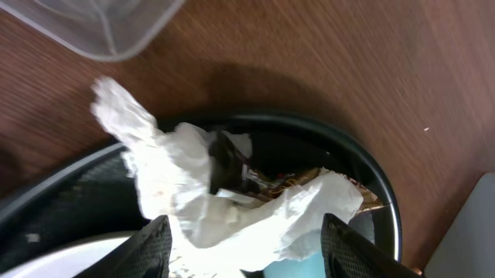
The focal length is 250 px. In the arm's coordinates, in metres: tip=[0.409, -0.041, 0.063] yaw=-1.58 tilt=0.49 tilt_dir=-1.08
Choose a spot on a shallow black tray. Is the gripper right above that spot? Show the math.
Shallow black tray: pixel (80, 205)
Where the gripper would land: (213, 188)
Gap right in the picture ≈ -0.065 m
Gap up in the picture ≈ -0.011 m
Picture right, in the arm's axes = (cos(yaw), sin(yaw)) = (cos(-1.58), sin(-1.58)) = (-0.009, -1.000)
Picture up, in the arm's axes = (-sin(yaw), cos(yaw)) = (1.000, -0.009)
Move = gap right × picture right + gap up × picture up = -0.065 × (-0.009, -1.000) + (-0.011) × (1.000, -0.009) = (-0.010, 0.065) m
Target = tip + move = (0.409, -0.041) + (-0.010, 0.065) = (0.399, 0.024) m
Length of the move = √((-0.010)² + 0.065²) = 0.066 m
Lined up (within 0.02 m)? 0.066 ≥ 0.02, so no
